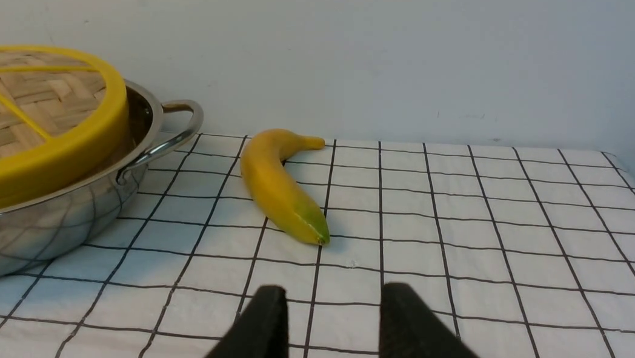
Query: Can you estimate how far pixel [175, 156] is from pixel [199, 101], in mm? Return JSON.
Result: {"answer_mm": 72}
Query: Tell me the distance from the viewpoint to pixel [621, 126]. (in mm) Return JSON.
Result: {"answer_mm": 576}
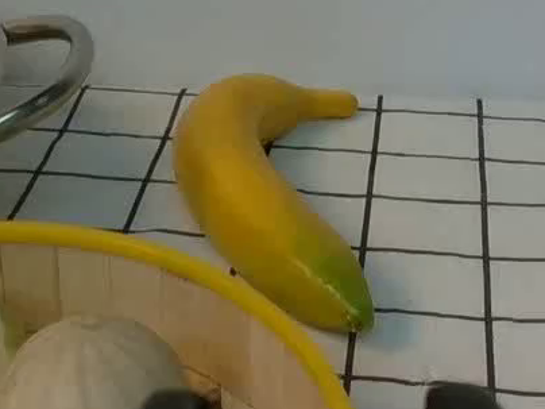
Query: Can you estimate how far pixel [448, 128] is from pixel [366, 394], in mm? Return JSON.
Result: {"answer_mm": 193}
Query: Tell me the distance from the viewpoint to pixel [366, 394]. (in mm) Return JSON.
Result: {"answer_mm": 404}
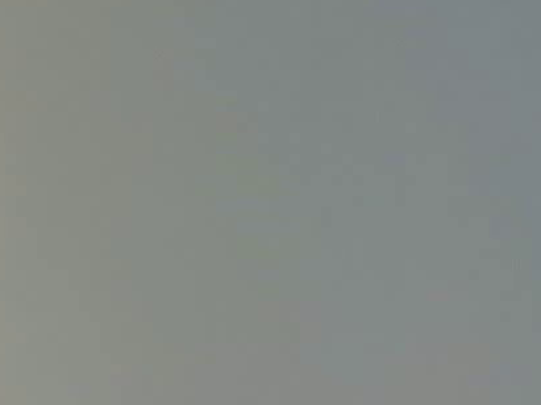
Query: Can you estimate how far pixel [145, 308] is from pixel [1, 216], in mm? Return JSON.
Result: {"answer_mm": 85}
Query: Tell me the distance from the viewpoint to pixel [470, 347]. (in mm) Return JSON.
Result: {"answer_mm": 575}
